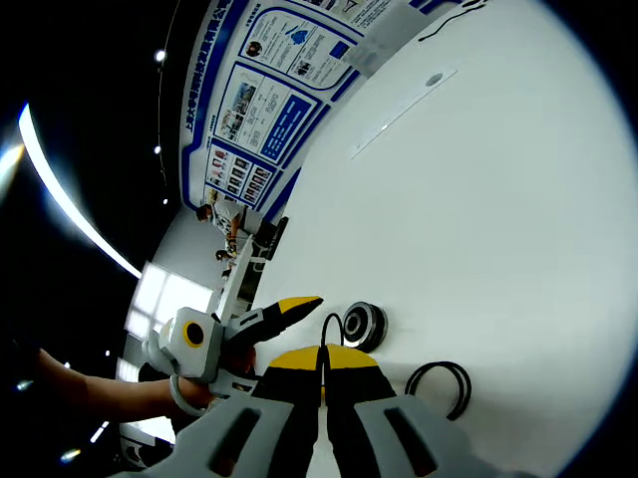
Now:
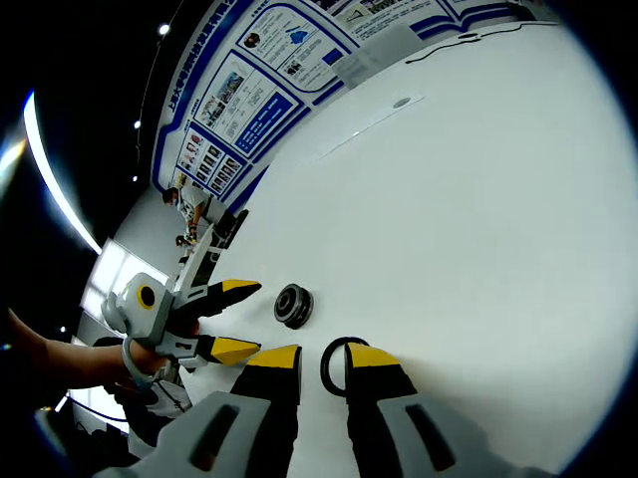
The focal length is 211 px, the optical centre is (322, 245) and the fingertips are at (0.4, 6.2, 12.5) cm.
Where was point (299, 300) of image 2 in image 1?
[373, 321]
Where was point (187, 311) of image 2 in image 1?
[241, 339]
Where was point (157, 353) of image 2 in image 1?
[211, 392]
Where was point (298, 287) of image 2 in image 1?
[368, 305]
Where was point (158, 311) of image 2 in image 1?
[208, 348]
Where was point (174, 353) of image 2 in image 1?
[232, 394]
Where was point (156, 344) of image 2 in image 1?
[209, 382]
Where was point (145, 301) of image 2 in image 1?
[192, 339]
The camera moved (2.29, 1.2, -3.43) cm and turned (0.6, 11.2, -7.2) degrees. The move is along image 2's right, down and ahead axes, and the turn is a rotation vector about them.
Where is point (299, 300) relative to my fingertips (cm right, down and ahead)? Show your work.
Same point in image 1: (373, 321)
Lens distortion: too large to triangulate
Depth by eye ≈ 19.0 cm
Right of the camera ≈ -2.1 cm
Down from the camera ≈ 5.1 cm
From the fingertips = (right, down, depth) − fingertips = (-2.1, 5.1, 19.0) − (0.4, 6.2, 12.5) = (-2.5, -1.1, 6.5) cm
If I closed now, would that point be between the fingertips? no
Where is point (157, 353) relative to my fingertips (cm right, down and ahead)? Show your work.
Same point in image 1: (211, 392)
Lens distortion: too large to triangulate
Depth by eye ≈ 16.2 cm
Right of the camera ≈ -19.1 cm
Down from the camera ≈ 12.4 cm
From the fingertips = (right, down, depth) − fingertips = (-19.1, 12.4, 16.2) − (0.4, 6.2, 12.5) = (-19.5, 6.2, 3.7) cm
If I closed now, would that point be between the fingertips? no
